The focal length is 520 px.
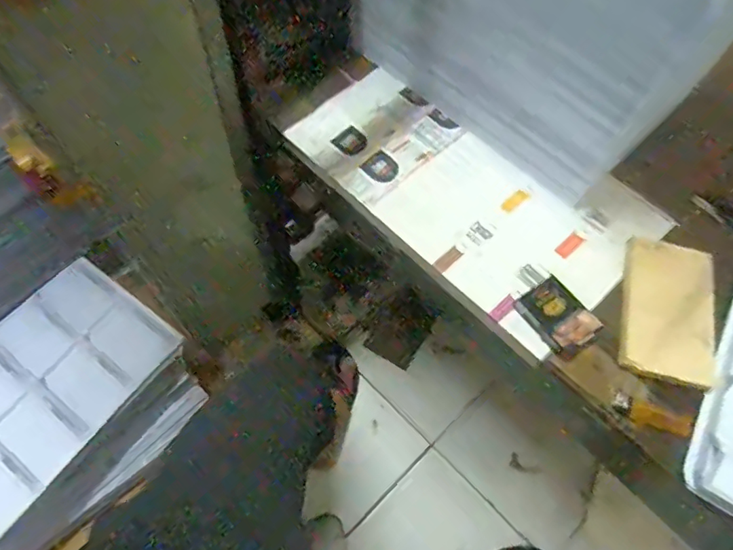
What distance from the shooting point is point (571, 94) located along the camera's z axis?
28.54 inches

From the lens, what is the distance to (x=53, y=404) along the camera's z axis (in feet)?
2.940

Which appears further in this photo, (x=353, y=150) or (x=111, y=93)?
(x=111, y=93)

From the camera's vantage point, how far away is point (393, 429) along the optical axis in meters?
1.099

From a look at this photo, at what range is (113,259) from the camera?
1094mm

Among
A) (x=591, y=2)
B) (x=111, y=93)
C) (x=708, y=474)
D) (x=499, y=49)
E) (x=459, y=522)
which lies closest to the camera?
(x=708, y=474)

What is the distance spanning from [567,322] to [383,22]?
0.494 metres

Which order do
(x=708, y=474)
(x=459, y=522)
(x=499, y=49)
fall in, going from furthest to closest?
1. (x=459, y=522)
2. (x=499, y=49)
3. (x=708, y=474)

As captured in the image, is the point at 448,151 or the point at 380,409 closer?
the point at 448,151

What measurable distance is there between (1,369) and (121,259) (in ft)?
1.062

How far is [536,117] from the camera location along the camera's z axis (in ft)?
2.471

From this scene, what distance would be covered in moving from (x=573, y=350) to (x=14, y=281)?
39.13 inches

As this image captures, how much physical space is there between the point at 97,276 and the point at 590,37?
89.5 cm

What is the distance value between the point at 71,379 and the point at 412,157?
720 mm

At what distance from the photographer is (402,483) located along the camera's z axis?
3.461ft

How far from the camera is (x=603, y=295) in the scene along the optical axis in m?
0.677

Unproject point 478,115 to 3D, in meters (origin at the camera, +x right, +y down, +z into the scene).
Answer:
(0.168, -0.242, 0.799)

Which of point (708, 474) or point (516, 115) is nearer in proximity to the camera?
point (708, 474)

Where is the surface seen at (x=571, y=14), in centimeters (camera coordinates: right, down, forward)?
(26.1, -33.3, 68.2)

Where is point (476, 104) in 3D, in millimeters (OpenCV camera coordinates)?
(165, -256, 792)

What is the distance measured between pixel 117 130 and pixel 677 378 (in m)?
0.929

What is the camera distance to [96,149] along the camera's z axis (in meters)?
0.901

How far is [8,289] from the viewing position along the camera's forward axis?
0.965 metres
